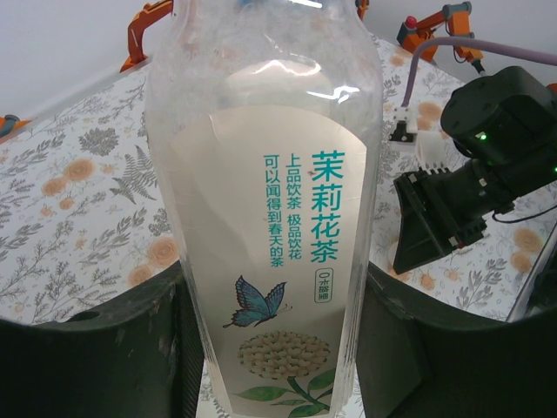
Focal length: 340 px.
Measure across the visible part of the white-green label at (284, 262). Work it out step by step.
True size ≈ 4.6 cm
Edges: (188, 255), (350, 267)
Apparent size = √((350 − 188)² + (267 − 255)²) = 162 px
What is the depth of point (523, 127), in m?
0.279
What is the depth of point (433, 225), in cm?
37.1
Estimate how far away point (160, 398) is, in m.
0.086
